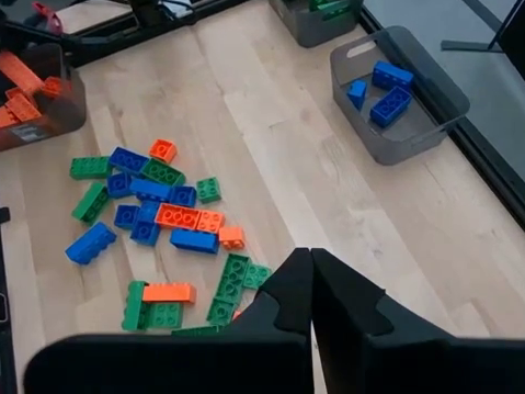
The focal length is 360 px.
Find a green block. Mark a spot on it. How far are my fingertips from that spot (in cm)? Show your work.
Where the fingertips would meet: pixel (314, 259), depth ~ 10.9 cm
Green block: pixel (91, 206), depth ~ 54.0 cm
Forward = object depth - fingertip depth = 54.0 - 10.9 = 43.1 cm
Right of the fingertips ~ -29.7 cm
Down from the fingertips ~ -0.7 cm
Distance = sqrt(forward**2 + right**2 + down**2) = sqrt(43.1**2 + (-29.7)**2 + (-0.7)**2) = 52.3 cm
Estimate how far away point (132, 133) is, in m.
0.62
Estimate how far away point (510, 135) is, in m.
1.48
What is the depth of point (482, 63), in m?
1.64
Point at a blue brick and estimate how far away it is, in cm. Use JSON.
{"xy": [388, 109], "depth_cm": 56.8}
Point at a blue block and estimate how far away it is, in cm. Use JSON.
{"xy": [98, 238], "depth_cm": 51.6}
